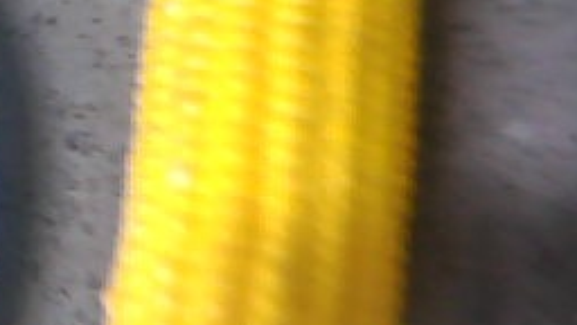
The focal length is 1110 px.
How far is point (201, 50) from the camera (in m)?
0.188
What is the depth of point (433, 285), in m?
0.216
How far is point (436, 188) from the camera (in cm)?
22.0
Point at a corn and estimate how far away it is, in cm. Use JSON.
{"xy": [253, 303], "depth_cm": 17.8}
